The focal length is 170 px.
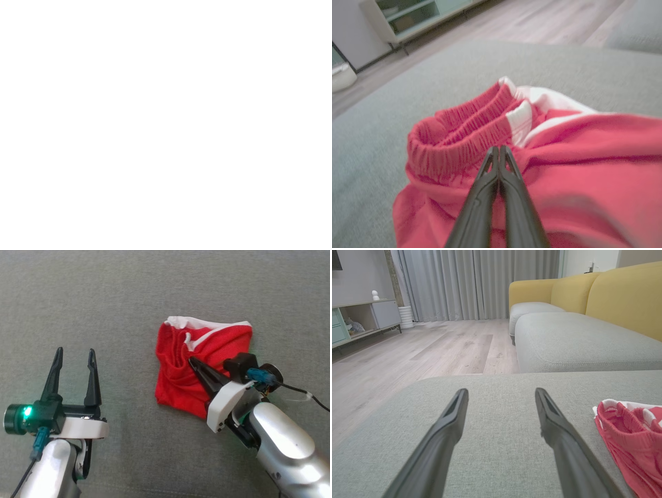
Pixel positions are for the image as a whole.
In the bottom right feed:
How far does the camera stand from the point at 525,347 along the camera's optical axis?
812 mm

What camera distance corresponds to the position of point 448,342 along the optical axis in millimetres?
2043

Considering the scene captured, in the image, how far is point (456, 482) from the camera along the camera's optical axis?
0.17 metres

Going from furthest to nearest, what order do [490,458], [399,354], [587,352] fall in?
[399,354] → [587,352] → [490,458]

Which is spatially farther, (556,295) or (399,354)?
(556,295)

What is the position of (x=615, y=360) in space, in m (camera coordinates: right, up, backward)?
(0.380, 0.044, -0.526)

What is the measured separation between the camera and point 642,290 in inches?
32.28

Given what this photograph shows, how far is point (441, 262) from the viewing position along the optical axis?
3.17 meters

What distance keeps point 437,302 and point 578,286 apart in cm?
280.5

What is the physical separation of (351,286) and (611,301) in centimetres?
290.6

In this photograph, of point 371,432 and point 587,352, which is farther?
point 587,352

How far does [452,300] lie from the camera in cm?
344.6

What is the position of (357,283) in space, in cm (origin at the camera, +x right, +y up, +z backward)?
(-186.3, 120.4, -224.2)

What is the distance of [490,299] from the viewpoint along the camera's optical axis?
3.41m

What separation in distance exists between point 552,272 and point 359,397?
3.55 metres

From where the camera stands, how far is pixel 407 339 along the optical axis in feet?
7.50

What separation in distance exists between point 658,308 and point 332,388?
1.99 meters
